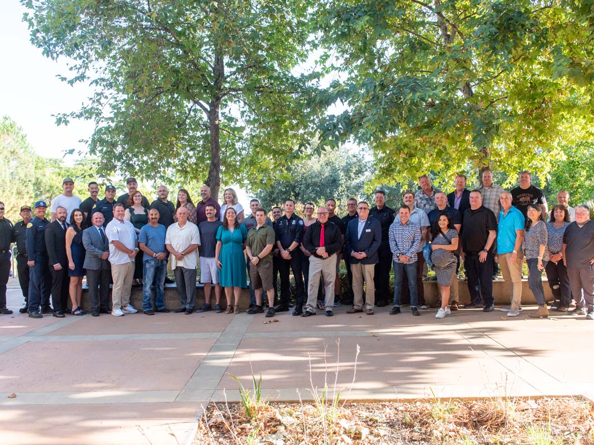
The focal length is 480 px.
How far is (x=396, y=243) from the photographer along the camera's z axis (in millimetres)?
8421

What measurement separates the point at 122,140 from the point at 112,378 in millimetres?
7159

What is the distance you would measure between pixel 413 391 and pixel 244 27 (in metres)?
8.70

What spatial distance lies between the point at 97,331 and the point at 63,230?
2.44 metres

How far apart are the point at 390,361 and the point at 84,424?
124 inches

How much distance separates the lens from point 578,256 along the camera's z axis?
782cm

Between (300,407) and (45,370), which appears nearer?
(300,407)

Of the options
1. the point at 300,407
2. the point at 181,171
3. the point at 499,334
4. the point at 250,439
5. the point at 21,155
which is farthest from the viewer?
the point at 21,155

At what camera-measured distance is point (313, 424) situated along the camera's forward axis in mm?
3652

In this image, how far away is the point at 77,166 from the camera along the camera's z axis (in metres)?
27.8

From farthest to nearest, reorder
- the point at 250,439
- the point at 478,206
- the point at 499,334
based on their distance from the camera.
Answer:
the point at 478,206 > the point at 499,334 > the point at 250,439

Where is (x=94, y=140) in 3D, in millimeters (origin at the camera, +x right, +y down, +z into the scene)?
(-4635, -1875, 11046)

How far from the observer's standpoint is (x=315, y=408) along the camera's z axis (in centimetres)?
393

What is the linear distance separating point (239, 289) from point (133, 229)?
2369mm

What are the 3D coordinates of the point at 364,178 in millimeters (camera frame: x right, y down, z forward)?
(4234, -2784, 30074)

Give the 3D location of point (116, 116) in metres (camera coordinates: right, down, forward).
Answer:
(-4.08, -2.40, 10.89)

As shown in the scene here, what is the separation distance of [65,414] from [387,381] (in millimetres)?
2905

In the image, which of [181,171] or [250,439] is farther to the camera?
[181,171]

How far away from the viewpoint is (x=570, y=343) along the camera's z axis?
6.07m

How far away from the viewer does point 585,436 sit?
339 cm

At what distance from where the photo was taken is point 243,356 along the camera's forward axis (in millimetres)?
5769

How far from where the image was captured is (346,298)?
9800mm

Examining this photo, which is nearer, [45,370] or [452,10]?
[45,370]
